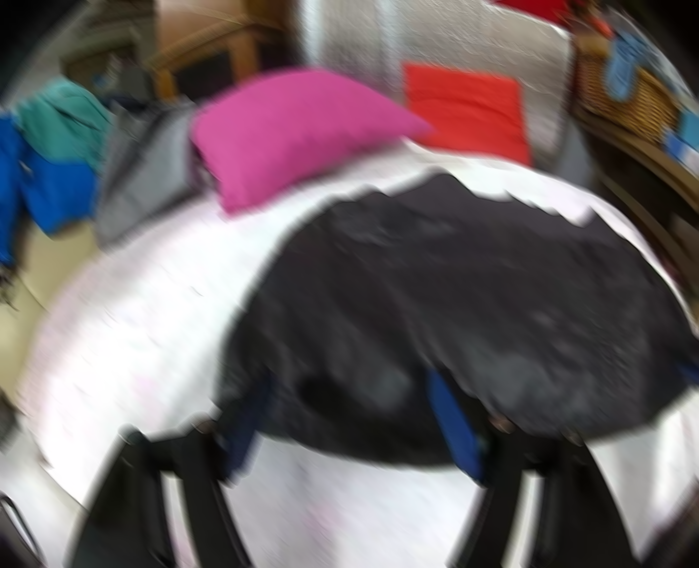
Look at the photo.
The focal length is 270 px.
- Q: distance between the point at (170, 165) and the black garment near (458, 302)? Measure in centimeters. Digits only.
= 56.6
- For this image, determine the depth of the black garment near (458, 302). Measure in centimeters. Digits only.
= 17.0
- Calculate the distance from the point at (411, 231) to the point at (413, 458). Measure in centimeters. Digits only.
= 18.9
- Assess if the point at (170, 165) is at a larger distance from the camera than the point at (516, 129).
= No
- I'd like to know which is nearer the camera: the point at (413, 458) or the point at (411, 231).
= point at (413, 458)
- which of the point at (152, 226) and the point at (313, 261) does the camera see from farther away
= point at (152, 226)
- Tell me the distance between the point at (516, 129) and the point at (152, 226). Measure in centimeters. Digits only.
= 103.9
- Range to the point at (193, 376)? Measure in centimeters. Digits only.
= 20.1
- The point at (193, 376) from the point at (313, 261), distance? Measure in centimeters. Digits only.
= 14.7
